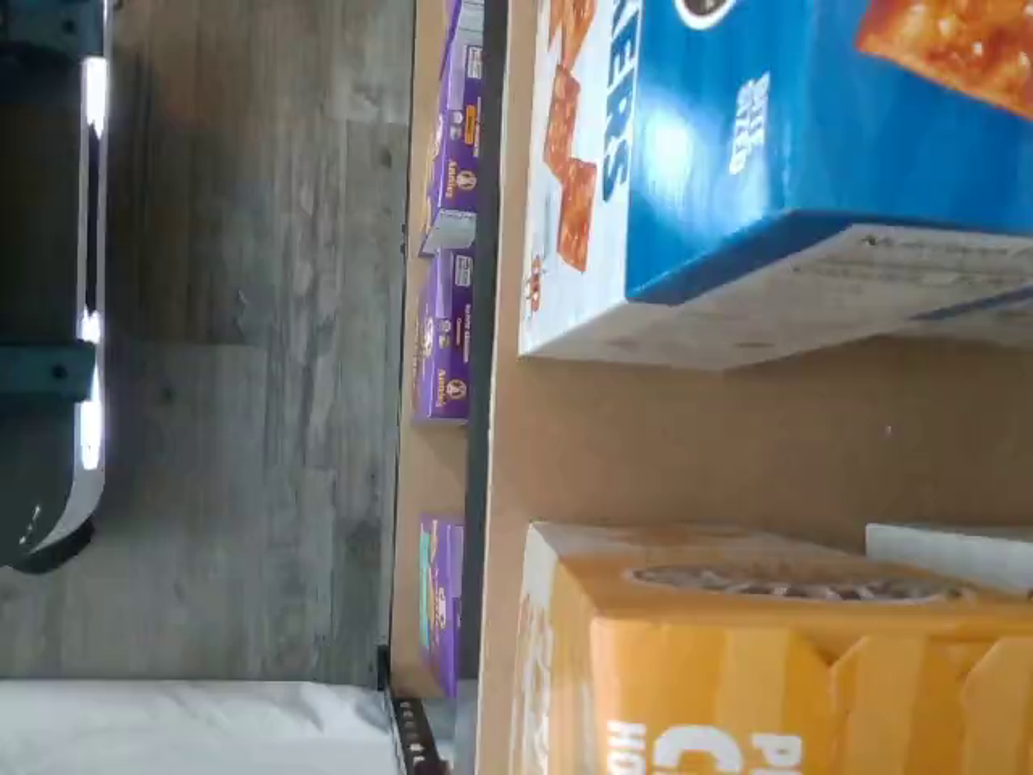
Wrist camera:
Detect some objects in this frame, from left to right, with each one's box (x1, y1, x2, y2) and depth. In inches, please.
white cloth: [0, 681, 399, 775]; 36.8 in
black metal cart: [0, 0, 108, 573]; 26.5 in
purple box: [413, 250, 473, 423]; 30.8 in
purple box: [420, 515, 463, 698]; 32.1 in
purple box: [421, 3, 483, 255]; 31.2 in
blue cracker box: [520, 0, 1033, 370]; 6.2 in
white box: [867, 523, 1033, 594]; 10.9 in

